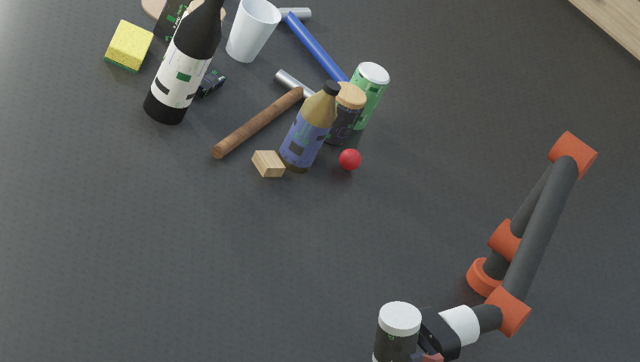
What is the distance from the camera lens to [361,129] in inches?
139.95

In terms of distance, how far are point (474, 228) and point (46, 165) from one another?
2.757 ft

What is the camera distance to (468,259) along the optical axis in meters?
3.377

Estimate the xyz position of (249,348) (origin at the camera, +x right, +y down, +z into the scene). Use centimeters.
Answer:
(-11.1, 26.3, 293.3)

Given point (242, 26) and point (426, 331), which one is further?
point (242, 26)

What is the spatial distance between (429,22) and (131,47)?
0.852 meters

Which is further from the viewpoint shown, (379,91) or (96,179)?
(379,91)

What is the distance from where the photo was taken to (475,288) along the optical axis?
3.300 meters

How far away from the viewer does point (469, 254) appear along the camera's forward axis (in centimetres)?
339.0

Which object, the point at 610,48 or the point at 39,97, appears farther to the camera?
the point at 610,48

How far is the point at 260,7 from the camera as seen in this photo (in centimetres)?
357.3

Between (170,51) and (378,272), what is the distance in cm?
52.6

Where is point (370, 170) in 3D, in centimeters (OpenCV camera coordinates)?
(9.3, -2.0, 346.7)

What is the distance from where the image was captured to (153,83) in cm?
329.1

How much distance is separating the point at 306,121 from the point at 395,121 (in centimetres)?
37.8

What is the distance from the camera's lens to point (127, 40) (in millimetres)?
3399

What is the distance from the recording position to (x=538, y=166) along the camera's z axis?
3733 mm
